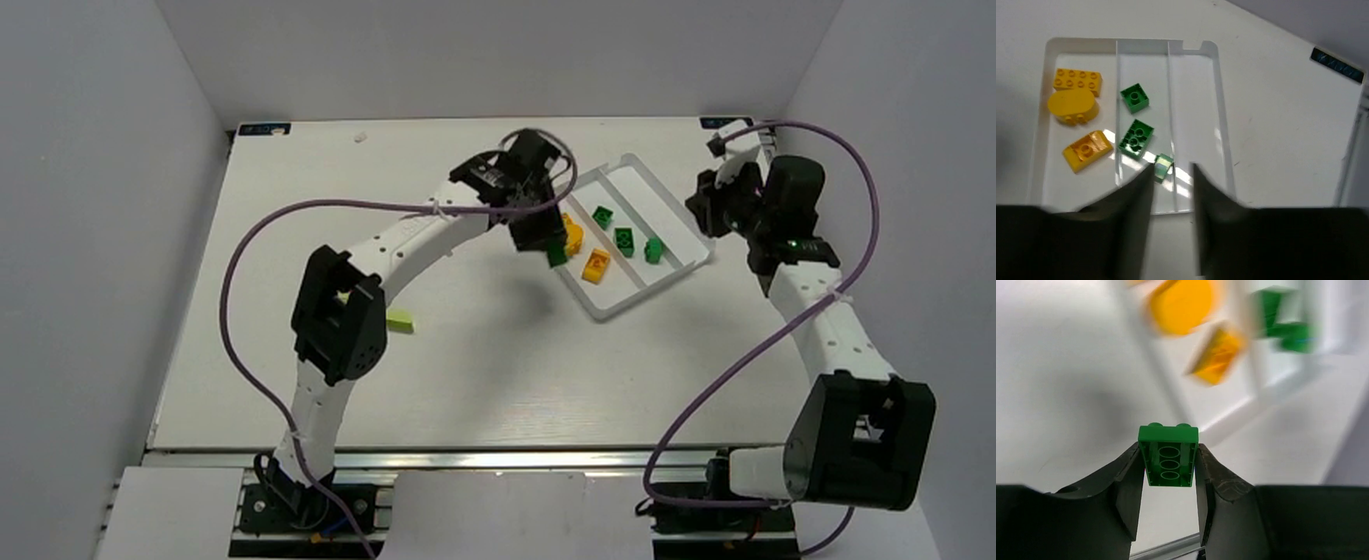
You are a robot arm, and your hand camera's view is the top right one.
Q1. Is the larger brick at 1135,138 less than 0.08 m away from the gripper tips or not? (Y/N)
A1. N

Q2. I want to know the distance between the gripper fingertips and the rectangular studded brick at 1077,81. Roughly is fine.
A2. 0.26 m

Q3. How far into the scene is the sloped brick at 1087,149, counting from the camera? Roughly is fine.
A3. 0.32 m

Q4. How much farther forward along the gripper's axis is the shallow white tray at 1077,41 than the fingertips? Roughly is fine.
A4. 0.26 m

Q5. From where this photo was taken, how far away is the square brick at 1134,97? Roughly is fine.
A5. 0.35 m

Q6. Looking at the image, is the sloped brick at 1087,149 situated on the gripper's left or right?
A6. left

